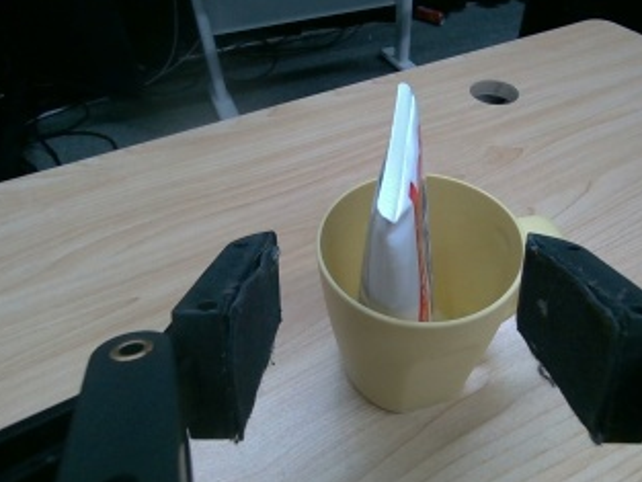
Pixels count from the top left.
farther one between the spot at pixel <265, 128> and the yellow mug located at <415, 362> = spot at pixel <265, 128>
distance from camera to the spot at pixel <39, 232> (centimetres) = 34.5
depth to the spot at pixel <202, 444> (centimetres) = 23.2
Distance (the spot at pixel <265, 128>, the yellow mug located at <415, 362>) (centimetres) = 30.2
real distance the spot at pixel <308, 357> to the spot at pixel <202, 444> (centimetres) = 7.1
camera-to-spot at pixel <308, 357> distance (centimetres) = 26.0
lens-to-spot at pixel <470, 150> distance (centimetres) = 38.1
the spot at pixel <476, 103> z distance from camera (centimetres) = 43.2
